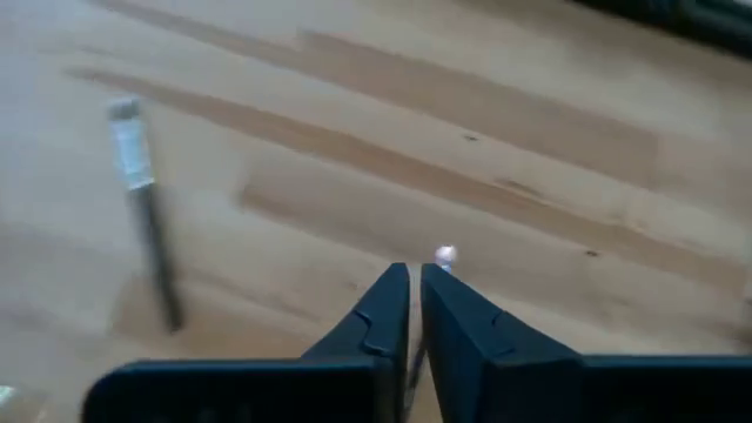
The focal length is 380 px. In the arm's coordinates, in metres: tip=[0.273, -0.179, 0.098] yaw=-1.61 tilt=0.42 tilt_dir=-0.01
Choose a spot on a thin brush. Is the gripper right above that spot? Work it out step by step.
Thin brush: pixel (443, 255)
Where the gripper would land: (404, 256)
Error right in the picture ≈ 0.023 m
Error up in the picture ≈ 0.000 m
Picture right, in the arm's axes = (cos(yaw), sin(yaw)) = (cos(-1.61), sin(-1.61)) = (-0.039, -0.999)
Picture up, in the arm's axes = (-sin(yaw), cos(yaw)) = (0.999, -0.039)
Move = error right × picture right + error up × picture up = 0.023 × (-0.039, -0.999) + 0.000 × (0.999, -0.039) = (-0.001, -0.023) m
Target = tip + move = (0.273, -0.179) + (-0.001, -0.023) = (0.272, -0.202) m
Length of the move = √((-0.001)² + (-0.023)²) = 0.023 m
Lined up (within 0.02 m)? 0.023 ≥ 0.02, so no
